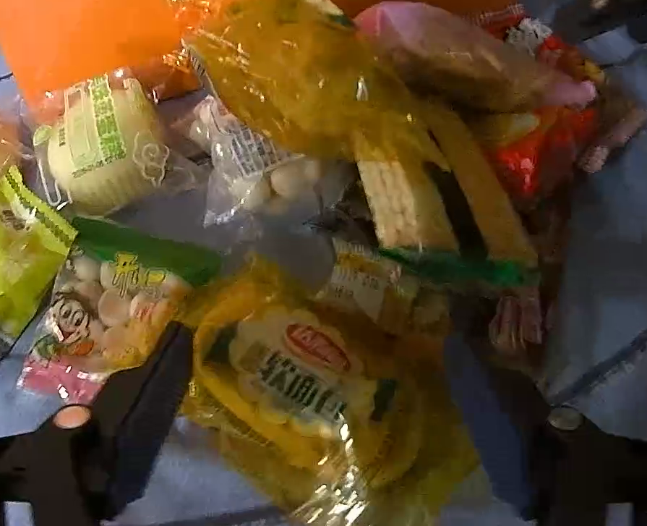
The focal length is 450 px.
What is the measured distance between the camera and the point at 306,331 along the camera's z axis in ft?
0.378

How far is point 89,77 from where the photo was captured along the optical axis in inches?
7.93

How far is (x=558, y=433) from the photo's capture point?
6.9 centimetres

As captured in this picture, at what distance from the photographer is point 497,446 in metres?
0.078

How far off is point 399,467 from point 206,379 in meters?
0.054

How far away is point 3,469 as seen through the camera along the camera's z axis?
61 millimetres

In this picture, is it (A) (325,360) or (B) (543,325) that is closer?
(A) (325,360)

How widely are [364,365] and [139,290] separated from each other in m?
0.079

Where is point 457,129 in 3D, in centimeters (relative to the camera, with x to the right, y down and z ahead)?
(4.6, -4.4, 14.0)

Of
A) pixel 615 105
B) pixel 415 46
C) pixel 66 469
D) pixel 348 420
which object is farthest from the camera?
pixel 615 105

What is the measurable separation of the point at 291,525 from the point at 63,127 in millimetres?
176

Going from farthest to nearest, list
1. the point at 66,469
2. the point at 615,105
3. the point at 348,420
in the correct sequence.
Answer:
1. the point at 615,105
2. the point at 348,420
3. the point at 66,469

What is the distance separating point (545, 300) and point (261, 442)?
11.0 centimetres

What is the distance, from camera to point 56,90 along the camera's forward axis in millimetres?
199

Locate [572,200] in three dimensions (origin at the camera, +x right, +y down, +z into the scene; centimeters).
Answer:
(11.1, -2.5, 17.4)

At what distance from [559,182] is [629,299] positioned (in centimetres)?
5.8

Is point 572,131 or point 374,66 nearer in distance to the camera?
point 374,66

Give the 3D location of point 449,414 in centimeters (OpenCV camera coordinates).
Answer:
(3.6, 4.5, 12.1)

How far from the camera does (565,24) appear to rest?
157mm

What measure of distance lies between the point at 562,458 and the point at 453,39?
0.136m

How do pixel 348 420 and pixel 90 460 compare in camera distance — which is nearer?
pixel 90 460

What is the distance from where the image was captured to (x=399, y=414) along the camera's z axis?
0.110m

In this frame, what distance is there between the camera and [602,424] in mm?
125
